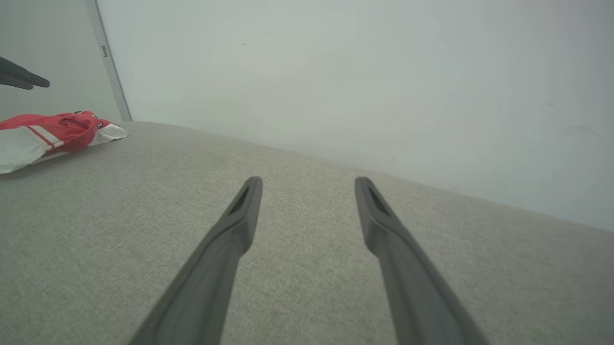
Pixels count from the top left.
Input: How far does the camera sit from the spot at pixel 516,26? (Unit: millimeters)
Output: 338 millimeters
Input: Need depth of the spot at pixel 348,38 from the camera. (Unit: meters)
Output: 0.453 meters
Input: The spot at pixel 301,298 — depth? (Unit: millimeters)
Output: 155 millimeters
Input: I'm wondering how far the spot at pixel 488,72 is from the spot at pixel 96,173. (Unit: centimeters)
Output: 60.6 centimeters
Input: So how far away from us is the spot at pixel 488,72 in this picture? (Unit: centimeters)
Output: 37.8 centimeters
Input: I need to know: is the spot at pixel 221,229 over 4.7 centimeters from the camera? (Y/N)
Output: Y
